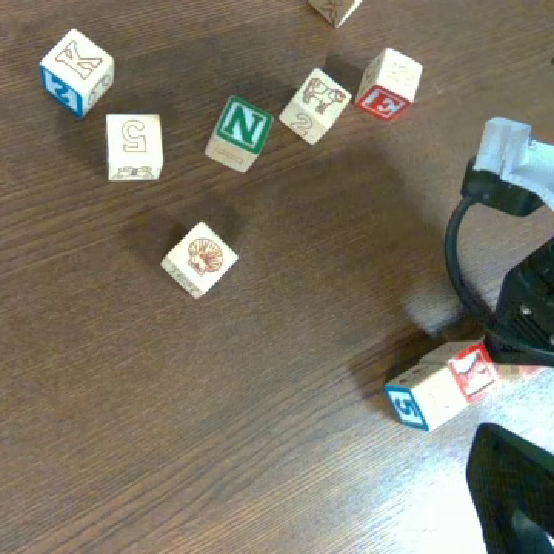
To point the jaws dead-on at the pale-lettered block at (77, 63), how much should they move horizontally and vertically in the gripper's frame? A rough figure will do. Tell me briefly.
Correction is 8 cm to the left and 6 cm up.

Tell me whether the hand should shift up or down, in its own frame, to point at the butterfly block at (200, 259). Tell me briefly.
Go down.

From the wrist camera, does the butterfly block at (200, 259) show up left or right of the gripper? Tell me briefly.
Left!

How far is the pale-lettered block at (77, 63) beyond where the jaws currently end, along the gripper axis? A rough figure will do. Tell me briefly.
The pale-lettered block at (77, 63) is 24 cm ahead.

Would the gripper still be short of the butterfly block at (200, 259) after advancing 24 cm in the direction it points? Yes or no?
No

